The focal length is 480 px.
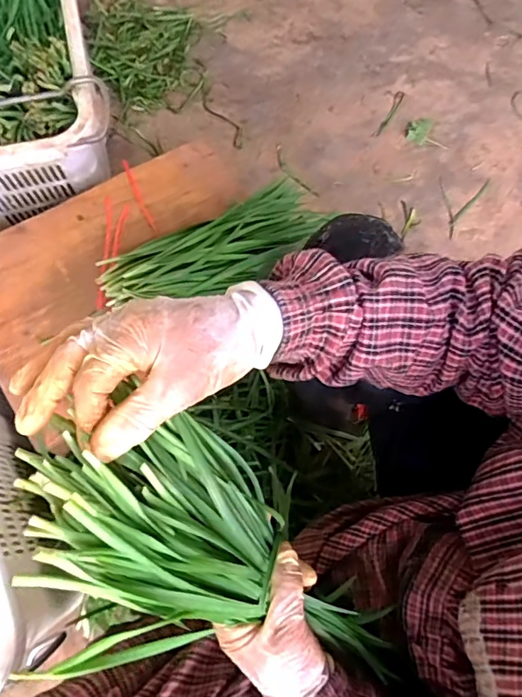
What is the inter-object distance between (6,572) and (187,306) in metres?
0.398

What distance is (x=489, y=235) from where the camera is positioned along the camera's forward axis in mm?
1059

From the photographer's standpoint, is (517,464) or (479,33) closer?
(517,464)

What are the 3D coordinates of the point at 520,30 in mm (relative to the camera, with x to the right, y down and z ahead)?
(666, -814, 1231)

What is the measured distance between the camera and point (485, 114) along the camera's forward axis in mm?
1151

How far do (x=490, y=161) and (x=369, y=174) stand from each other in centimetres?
28.5

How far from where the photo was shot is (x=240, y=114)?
3.737ft

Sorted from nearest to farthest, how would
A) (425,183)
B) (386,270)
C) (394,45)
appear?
(386,270), (425,183), (394,45)

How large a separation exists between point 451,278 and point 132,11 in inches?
48.54

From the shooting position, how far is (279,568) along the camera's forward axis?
1.198ft

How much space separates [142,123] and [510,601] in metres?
1.148

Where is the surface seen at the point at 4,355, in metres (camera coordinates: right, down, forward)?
(-0.349, 0.010, 0.654)

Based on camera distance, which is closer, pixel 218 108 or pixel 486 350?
pixel 486 350

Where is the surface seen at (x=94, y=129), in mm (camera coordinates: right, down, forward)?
(-240, -316, 694)

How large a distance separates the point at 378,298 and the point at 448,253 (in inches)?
32.67

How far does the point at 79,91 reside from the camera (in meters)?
0.698

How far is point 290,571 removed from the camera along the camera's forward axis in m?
0.365

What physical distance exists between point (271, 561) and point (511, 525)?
18.8 centimetres

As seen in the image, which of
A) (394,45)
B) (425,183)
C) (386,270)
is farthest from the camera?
(394,45)

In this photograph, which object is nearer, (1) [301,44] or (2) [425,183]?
(2) [425,183]

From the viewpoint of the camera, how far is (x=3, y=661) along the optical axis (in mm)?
475

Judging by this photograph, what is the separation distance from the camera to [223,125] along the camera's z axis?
1.126 metres

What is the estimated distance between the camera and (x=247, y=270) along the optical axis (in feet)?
2.269
